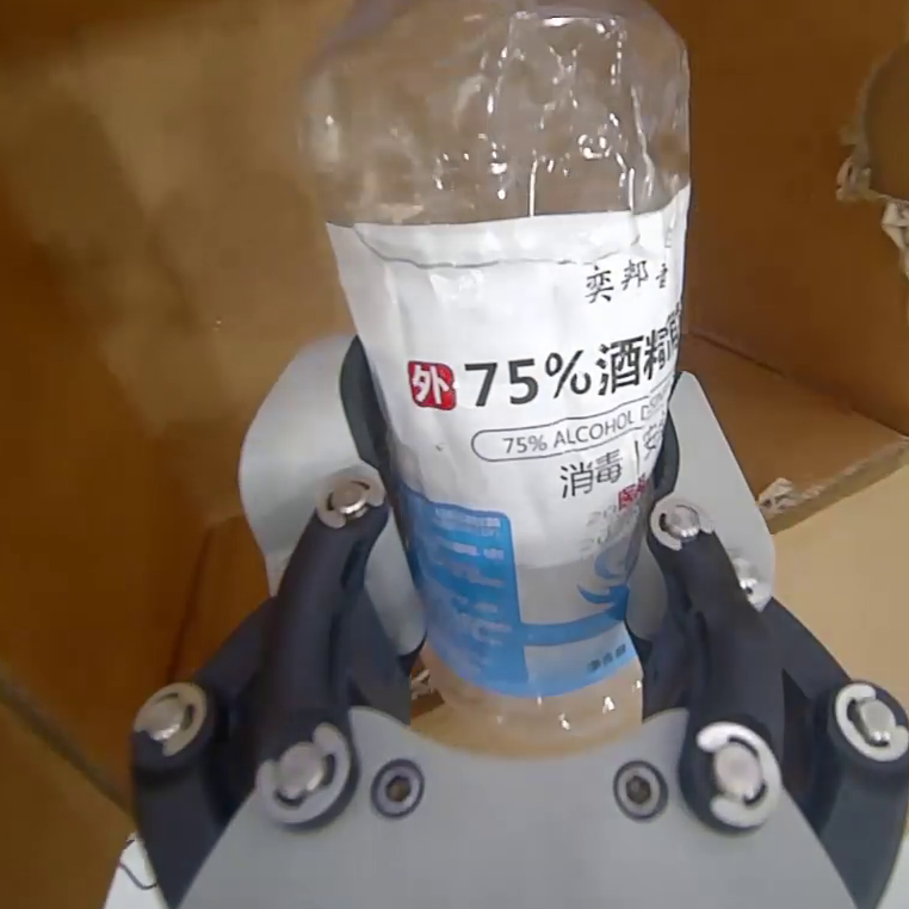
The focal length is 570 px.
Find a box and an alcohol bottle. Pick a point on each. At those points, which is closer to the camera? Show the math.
Box: pixel (18, 252), depth ≈ 21.1 cm
Alcohol bottle: pixel (498, 227), depth ≈ 7.6 cm
Depths: 7.6 < 21.1
Closer: alcohol bottle
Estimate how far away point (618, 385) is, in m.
0.091
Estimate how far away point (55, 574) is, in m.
0.166
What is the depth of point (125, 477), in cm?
22.7
